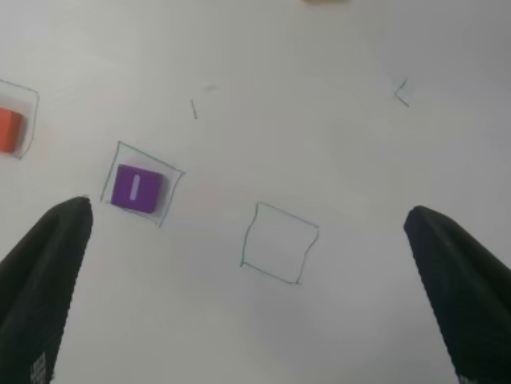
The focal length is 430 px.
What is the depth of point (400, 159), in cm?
31.2
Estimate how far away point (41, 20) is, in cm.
30.5
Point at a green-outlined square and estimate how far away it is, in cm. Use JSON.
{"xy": [278, 244], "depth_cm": 32.3}
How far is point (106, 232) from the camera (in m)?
0.32
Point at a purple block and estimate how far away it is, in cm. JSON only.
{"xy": [137, 186], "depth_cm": 30.5}
